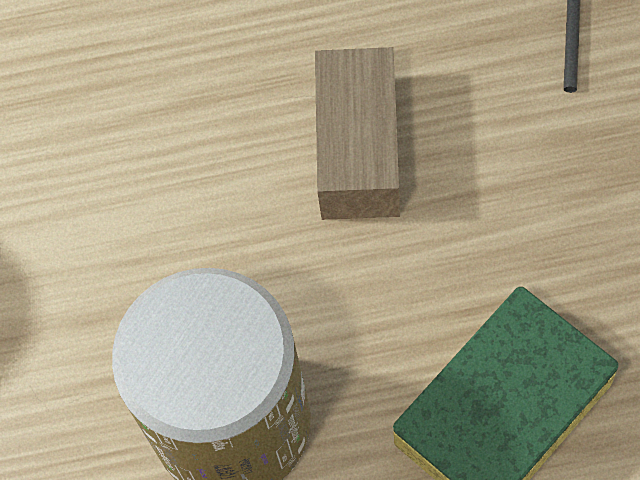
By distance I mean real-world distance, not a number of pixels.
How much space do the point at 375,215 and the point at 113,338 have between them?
0.140 metres

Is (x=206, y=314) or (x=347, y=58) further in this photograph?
(x=347, y=58)

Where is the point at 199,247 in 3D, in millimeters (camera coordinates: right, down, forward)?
(-59, 4, 767)

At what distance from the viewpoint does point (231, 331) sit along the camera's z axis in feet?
2.076

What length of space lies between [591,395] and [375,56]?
195 mm

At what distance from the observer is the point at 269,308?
0.635 meters

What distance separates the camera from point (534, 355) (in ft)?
2.313

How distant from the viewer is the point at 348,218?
2.517 feet

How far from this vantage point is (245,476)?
68.0 cm

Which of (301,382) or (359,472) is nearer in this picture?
(301,382)

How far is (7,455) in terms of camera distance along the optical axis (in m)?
0.733

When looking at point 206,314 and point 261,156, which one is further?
point 261,156

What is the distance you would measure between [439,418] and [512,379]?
3.7cm

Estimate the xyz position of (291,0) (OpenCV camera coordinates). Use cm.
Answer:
(-1.5, -12.4, 81.6)

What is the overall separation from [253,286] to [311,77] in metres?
0.189

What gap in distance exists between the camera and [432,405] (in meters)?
0.699

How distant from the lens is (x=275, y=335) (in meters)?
0.631

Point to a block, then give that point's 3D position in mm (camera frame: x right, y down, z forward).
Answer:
(356, 133), at (17, -51, 747)
